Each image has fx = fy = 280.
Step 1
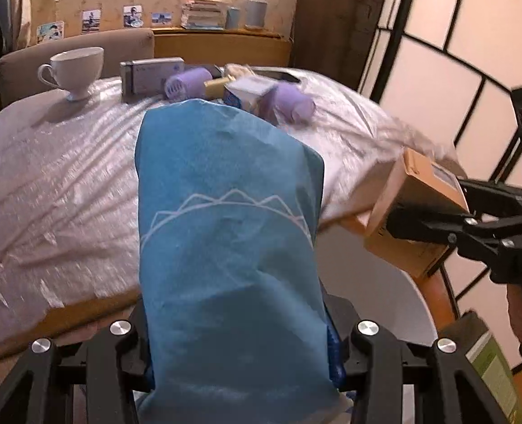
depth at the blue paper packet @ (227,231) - 8 centimeters
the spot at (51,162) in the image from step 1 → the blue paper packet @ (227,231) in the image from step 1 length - 24 centimeters
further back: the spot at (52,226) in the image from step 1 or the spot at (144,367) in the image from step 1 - the spot at (52,226) in the image from step 1
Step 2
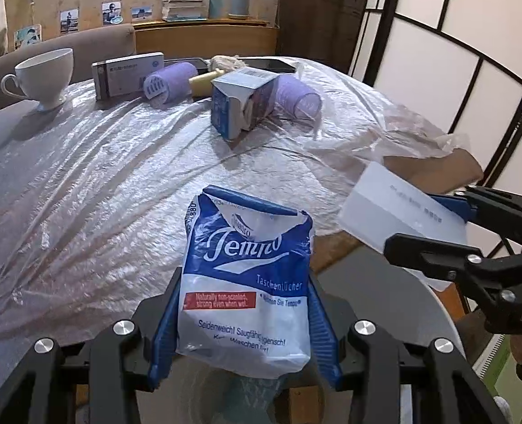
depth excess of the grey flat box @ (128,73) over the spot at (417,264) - 18 centimeters
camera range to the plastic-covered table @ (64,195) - 16 centimeters
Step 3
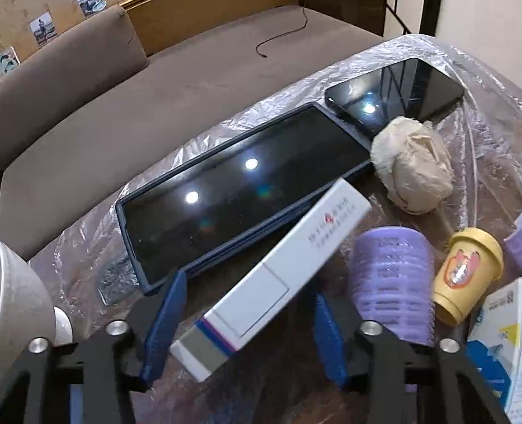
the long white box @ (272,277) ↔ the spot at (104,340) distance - 5 centimeters
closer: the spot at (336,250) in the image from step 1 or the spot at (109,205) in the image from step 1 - the spot at (109,205) in the image from step 1
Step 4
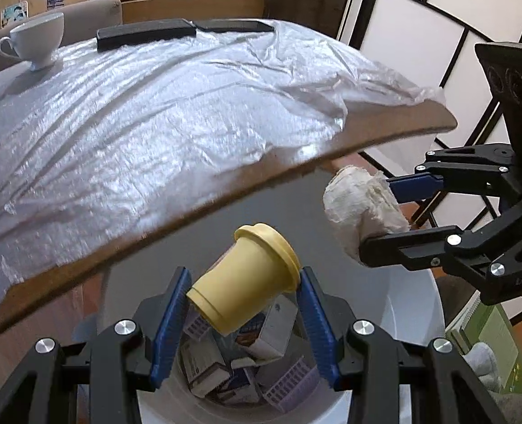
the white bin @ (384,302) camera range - 27 centimeters
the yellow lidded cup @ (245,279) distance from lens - 10 centimeters
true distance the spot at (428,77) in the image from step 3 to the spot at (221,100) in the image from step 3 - 73 centimeters
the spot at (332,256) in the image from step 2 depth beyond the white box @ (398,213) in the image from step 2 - 4 centimeters
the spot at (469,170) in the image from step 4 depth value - 15 centimeters
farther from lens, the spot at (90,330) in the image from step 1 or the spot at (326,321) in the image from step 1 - the spot at (90,330) in the image from step 1
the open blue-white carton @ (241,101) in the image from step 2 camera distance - 23 centimeters
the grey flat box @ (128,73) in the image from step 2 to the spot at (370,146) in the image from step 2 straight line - 30 centimeters
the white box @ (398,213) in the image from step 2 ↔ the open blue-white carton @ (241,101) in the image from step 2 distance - 17 centimeters
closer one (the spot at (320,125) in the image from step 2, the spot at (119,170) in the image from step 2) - the spot at (119,170) in the image from step 2
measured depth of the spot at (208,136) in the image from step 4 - 20 centimeters
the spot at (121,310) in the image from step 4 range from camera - 15 centimeters
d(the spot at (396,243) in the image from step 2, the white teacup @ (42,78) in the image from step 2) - 39 centimeters
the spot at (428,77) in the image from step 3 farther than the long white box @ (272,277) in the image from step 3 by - 13 centimeters
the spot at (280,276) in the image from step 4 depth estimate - 11 centimeters
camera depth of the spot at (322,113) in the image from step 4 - 25 centimeters
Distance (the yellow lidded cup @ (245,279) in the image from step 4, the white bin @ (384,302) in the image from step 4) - 24 centimeters
